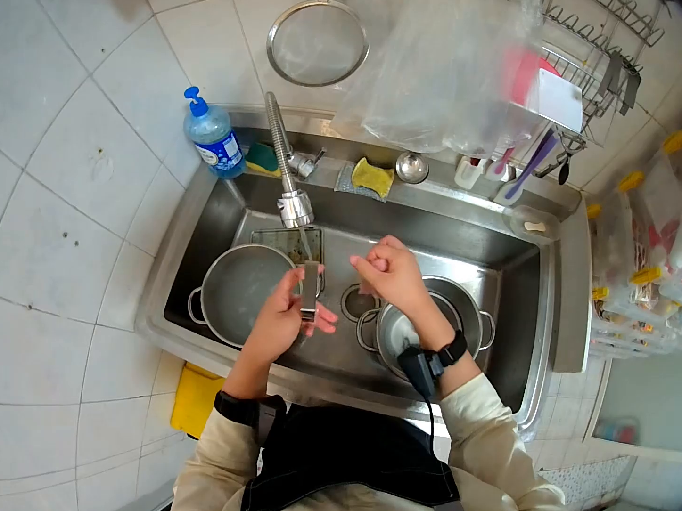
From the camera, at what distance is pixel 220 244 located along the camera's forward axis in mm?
812

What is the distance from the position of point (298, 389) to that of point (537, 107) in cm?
64.3

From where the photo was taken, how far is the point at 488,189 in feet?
2.137

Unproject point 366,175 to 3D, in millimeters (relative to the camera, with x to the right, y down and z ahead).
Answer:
(60, -183, 643)

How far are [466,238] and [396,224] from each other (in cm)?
19.6

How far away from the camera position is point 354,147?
2.156 feet

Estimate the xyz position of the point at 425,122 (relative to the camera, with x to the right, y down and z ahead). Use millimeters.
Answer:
(133, -203, 398)

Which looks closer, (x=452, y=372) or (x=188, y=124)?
(x=452, y=372)

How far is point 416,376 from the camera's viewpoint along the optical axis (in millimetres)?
351

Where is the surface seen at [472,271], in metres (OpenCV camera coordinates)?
(0.402, 0.048, 0.822)

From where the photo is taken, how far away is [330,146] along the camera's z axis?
2.184 ft

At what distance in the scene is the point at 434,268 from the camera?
2.674 feet

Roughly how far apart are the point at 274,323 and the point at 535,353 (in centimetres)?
57.7

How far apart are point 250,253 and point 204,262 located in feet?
0.679

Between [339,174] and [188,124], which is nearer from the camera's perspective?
[188,124]

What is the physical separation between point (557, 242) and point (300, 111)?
2.349ft

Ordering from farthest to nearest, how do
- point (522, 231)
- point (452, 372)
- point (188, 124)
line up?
point (522, 231), point (188, 124), point (452, 372)

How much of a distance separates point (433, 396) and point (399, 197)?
0.447 metres

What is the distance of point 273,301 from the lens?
1.106ft

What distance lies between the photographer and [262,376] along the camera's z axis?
32.5 centimetres

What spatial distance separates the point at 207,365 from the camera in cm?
53.2

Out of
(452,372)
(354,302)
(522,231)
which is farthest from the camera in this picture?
(354,302)
